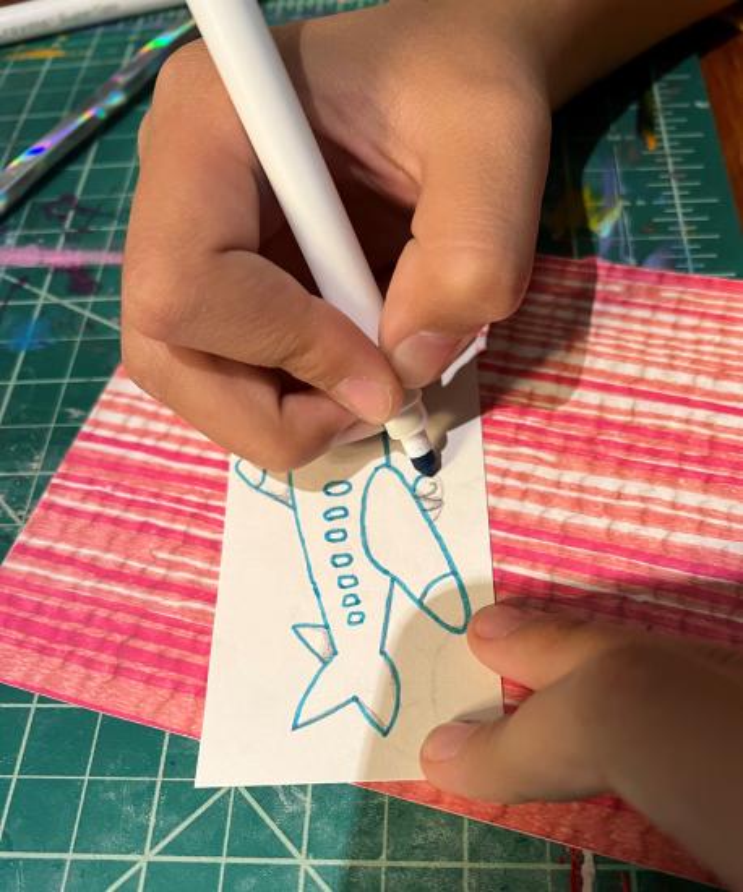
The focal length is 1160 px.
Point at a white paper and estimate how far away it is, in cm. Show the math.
Position in the image: (349, 610)
Opposite edges: (268, 782), (469, 367)
Apparent span = sqrt((469 - 268)^2 + (782 - 367)^2) = 461 px
Real span ≈ 12.2 cm
Depth = focal length * real span / apparent span = 1160 * 12.2 / 461 = 30.7 cm
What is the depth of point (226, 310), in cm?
27.2
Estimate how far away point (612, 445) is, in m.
0.322
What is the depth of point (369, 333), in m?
0.292
